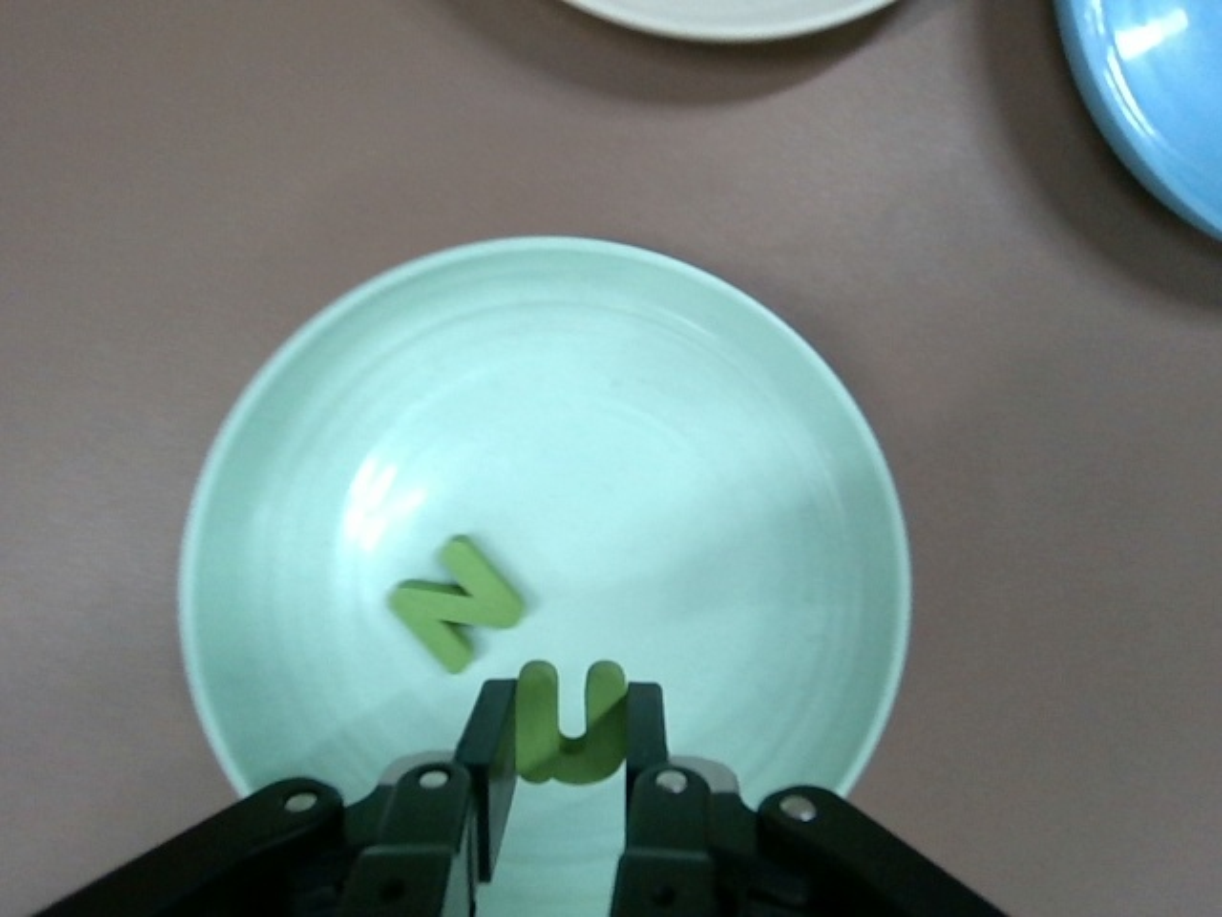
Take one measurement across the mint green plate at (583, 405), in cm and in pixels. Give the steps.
Actual span ≈ 19.1 cm
Edge pixels: (190, 514), (903, 524)
Span in the image = √((903 − 190)² + (524 − 514)²) = 713 px
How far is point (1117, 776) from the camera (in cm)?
24.3
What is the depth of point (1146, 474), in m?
0.236
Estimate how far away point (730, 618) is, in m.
0.227
